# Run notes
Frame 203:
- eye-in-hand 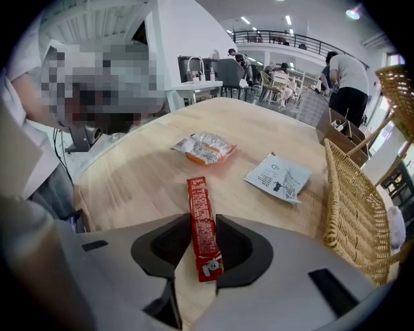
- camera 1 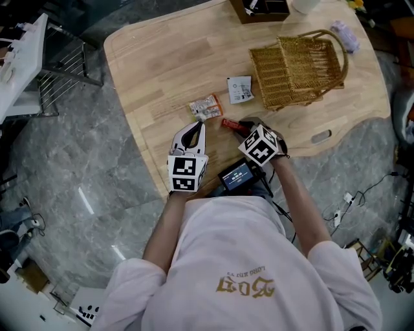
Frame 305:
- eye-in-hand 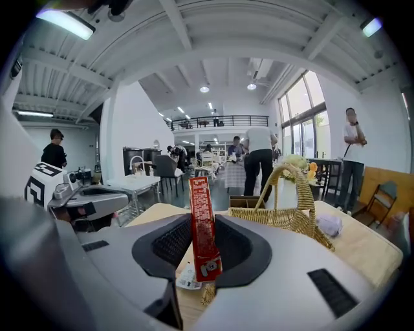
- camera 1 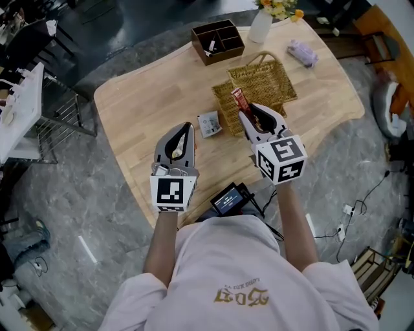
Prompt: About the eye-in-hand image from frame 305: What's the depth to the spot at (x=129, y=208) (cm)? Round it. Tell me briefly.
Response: 153 centimetres from the camera.

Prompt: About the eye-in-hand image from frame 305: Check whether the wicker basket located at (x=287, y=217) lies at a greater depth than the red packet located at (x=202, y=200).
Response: yes

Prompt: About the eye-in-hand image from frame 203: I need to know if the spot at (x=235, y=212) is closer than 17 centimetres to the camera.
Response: yes

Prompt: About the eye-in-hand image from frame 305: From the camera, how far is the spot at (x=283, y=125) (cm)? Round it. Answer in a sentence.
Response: It's about 408 centimetres away.

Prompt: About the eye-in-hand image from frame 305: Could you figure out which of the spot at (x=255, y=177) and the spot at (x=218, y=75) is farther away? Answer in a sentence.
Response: The spot at (x=218, y=75) is further.

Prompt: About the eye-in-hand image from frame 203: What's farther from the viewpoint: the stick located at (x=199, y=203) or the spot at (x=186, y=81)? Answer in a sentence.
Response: The spot at (x=186, y=81) lies farther out.

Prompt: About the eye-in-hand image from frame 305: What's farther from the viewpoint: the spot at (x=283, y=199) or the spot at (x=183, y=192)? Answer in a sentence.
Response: That would be the spot at (x=183, y=192).

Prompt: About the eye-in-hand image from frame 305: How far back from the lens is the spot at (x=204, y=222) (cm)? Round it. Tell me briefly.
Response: Depth: 10 centimetres.

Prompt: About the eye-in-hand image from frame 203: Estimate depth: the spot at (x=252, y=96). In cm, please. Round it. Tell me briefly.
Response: Looks like 243 centimetres.

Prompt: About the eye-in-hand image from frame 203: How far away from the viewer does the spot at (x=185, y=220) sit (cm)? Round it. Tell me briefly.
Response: 9 centimetres or so.

